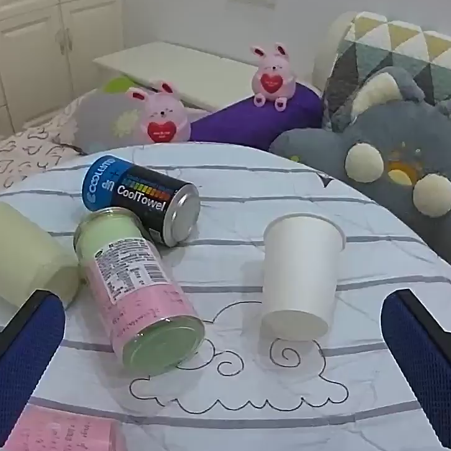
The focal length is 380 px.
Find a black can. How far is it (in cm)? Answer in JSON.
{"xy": [168, 204], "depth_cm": 34.5}
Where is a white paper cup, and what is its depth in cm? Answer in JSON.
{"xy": [302, 246], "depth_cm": 29.4}
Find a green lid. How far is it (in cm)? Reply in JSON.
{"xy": [171, 341], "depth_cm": 25.4}
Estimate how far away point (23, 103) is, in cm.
180.1
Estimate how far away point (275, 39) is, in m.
1.378
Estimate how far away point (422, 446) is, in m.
0.196
